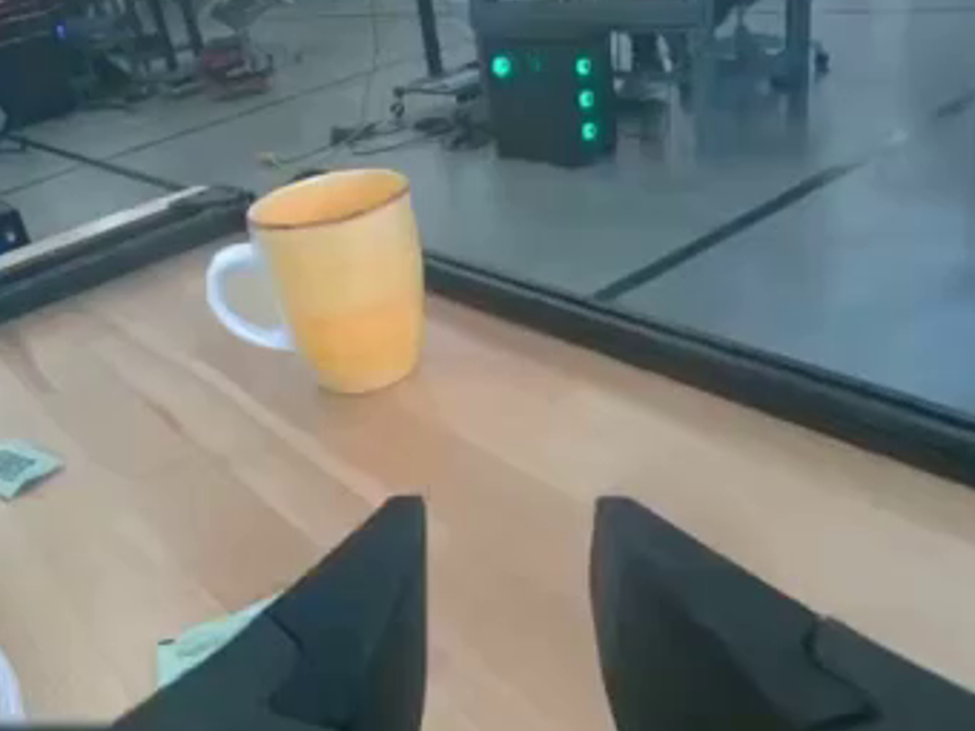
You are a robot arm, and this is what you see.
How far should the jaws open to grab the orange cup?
4.7in
